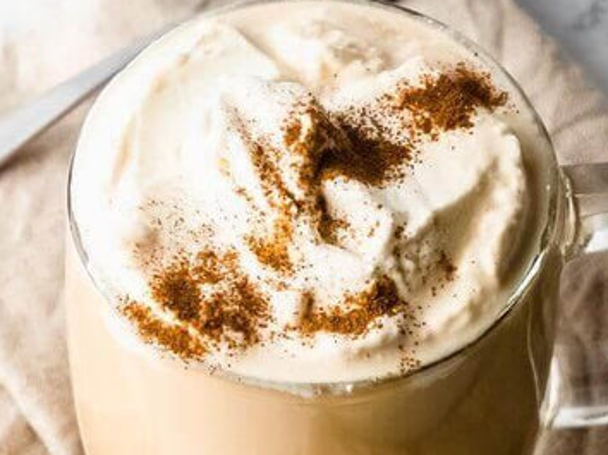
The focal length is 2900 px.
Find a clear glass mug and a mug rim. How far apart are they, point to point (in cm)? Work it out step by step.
Clear glass mug: pixel (392, 440), depth ≈ 49.7 cm
Mug rim: pixel (364, 382), depth ≈ 47.8 cm
Difference in the image plane ≈ 1.2 cm
Depth difference = 49.7 - 47.8 = 1.9 cm
Distance = sqrt(difference in the image plane^2 + depth difference^2) = sqrt(1.2^2 + 1.9^2) = 2.2 cm
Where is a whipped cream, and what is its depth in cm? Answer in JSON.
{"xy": [303, 193], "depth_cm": 48.7}
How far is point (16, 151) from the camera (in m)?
0.61
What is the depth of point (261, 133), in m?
0.49
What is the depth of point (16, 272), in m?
0.60
